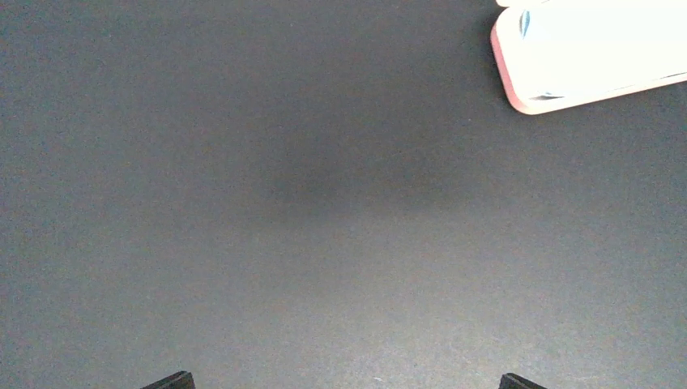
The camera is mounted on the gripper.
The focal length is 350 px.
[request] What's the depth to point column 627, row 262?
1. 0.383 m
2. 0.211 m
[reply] 2
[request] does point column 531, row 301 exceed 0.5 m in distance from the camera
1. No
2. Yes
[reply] 1
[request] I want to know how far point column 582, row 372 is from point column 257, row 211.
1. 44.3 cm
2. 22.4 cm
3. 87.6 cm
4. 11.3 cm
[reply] 2
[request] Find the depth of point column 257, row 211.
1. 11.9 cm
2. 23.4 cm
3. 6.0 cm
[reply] 2
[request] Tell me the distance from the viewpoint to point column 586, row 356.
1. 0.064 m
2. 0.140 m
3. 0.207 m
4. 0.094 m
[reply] 3
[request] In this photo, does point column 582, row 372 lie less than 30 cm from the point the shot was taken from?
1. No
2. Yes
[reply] 2
